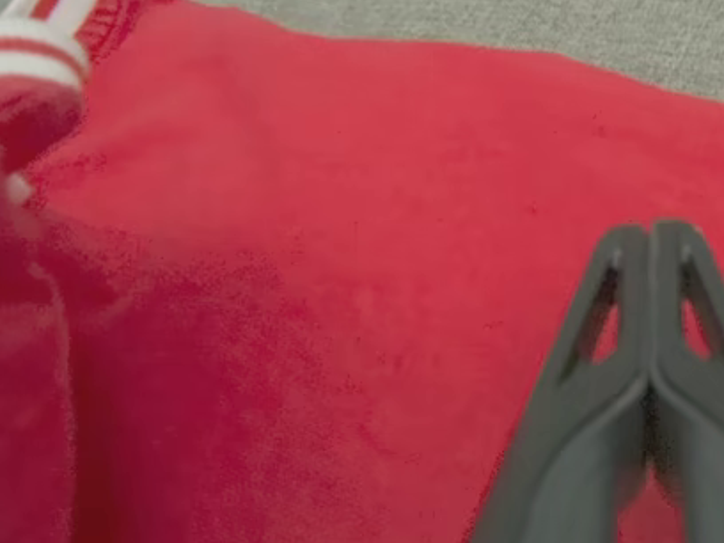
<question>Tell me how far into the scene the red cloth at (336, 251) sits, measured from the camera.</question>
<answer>15.3 centimeters</answer>
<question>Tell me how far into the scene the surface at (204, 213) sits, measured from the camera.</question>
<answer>16.9 centimeters</answer>
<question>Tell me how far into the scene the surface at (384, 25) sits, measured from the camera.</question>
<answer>23.6 centimeters</answer>
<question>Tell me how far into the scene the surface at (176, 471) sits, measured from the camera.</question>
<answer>14.5 centimeters</answer>
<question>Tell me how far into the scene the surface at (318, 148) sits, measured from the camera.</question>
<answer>16.8 centimeters</answer>
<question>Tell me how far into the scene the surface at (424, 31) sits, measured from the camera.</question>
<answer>22.9 centimeters</answer>
